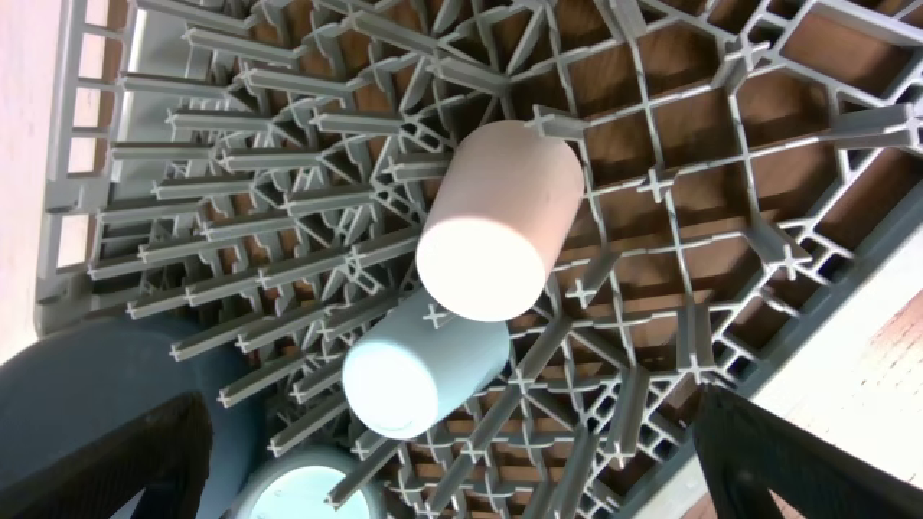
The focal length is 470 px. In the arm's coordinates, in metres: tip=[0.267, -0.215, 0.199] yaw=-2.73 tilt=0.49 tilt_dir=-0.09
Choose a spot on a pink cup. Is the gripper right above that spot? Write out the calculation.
Pink cup: at (496, 216)
Spot straight below the gripper: (583, 283)
Gap right in the picture ~ -0.030 m
Gap up in the picture ~ 0.032 m
Picture right, in the arm's axes = (cos(yaw), sin(yaw)) = (cos(-2.73), sin(-2.73)) = (-0.916, -0.400)
Picture up, in the arm's axes = (-sin(yaw), cos(yaw)) = (0.400, -0.916)
Move = gap right * picture right + gap up * picture up = -0.030 * (-0.916, -0.400) + 0.032 * (0.400, -0.916) = (0.040, -0.017) m
Target = tip + move = (0.267, -0.215) + (0.040, -0.017) = (0.307, -0.232) m
Length of the move = sqrt(0.040**2 + (-0.017)**2) = 0.043 m
Lined up (within 0.02 m)? 0.043 >= 0.02, so no
